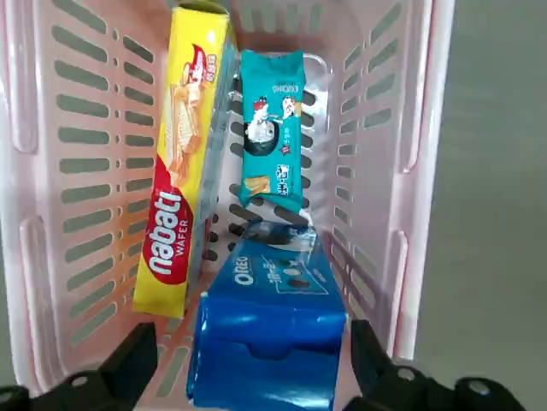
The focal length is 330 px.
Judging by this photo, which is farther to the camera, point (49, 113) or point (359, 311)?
point (359, 311)

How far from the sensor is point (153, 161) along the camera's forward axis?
281 mm

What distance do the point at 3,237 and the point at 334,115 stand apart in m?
0.239

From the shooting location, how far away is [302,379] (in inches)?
5.27

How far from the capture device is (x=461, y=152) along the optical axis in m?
0.293

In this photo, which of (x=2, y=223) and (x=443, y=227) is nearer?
(x=2, y=223)

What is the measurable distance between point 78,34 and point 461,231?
32.8 centimetres

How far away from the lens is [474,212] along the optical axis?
0.986 feet

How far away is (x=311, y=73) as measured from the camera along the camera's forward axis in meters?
0.284

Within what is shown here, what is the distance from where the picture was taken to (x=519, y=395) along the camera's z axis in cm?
32.7

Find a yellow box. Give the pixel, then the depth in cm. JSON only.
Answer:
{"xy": [181, 155], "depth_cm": 20.2}

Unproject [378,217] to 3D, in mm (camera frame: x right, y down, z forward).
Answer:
(57, 6, 181)

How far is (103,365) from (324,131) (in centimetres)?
24.0

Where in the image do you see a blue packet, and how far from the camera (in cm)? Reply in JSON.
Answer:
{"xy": [269, 329], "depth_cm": 13.4}

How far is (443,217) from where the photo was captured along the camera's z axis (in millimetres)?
302

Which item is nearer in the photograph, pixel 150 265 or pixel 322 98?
pixel 150 265

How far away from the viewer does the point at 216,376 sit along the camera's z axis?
5.35 inches

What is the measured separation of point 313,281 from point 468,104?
0.232 metres

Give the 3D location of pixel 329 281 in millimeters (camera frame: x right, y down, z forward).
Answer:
(28, 37, 166)

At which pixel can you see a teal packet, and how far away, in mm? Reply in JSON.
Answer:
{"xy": [271, 128], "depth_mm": 257}
